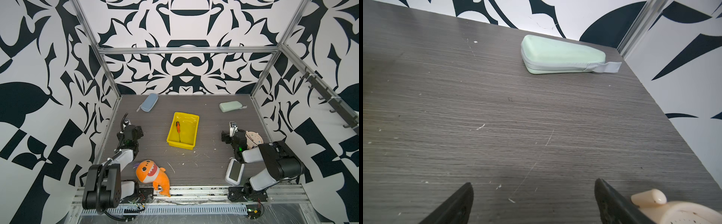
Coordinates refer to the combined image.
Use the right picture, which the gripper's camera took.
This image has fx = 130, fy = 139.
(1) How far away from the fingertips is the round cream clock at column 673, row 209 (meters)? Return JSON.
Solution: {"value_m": 0.125}
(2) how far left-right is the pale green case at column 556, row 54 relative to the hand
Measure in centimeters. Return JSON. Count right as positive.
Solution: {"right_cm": 4.0}
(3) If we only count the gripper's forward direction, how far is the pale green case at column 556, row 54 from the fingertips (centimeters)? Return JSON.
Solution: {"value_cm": 18.4}
